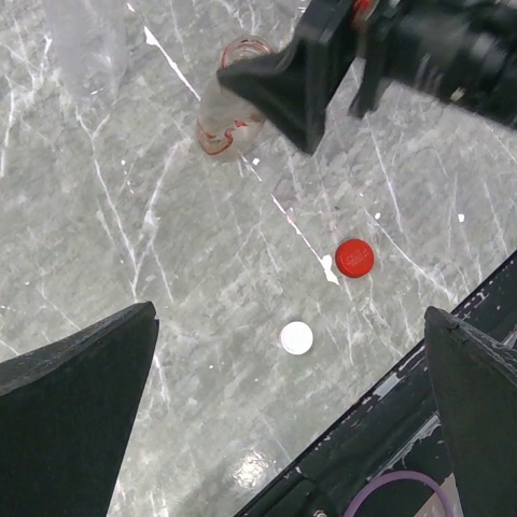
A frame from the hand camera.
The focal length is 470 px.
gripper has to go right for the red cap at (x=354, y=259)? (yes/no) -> yes
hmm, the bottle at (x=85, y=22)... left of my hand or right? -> My answer: left.
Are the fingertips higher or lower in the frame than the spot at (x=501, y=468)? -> In the frame, the fingertips appear higher than the spot at (x=501, y=468).
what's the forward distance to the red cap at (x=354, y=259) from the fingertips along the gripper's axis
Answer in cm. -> The red cap at (x=354, y=259): 22.6 cm.
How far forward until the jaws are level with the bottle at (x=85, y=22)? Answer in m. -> 0.386 m or so.
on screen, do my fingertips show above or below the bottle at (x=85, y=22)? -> In the camera image, the fingertips are below the bottle at (x=85, y=22).
